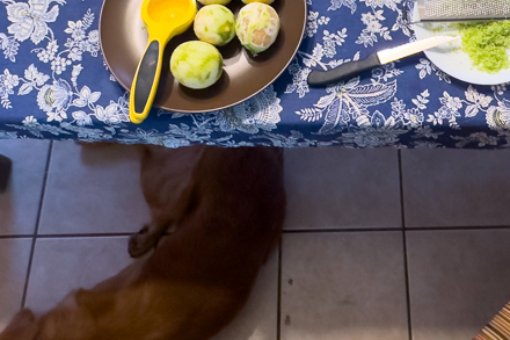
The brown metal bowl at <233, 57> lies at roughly 91.8 cm from the camera.
